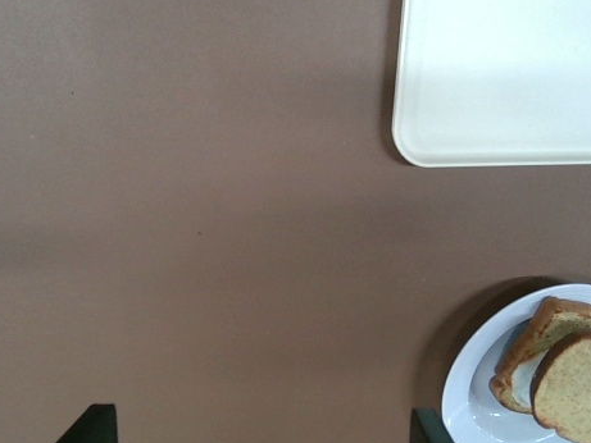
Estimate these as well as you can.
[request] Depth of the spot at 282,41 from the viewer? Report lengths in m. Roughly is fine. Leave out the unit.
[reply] 0.37
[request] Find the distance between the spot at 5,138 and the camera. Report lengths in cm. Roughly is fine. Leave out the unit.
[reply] 36
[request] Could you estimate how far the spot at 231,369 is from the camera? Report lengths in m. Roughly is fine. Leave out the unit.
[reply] 0.45
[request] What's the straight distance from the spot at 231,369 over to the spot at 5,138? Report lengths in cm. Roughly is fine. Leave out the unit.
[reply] 26
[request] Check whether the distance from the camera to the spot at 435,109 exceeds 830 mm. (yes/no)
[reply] No
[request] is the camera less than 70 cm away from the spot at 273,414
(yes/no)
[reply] Yes
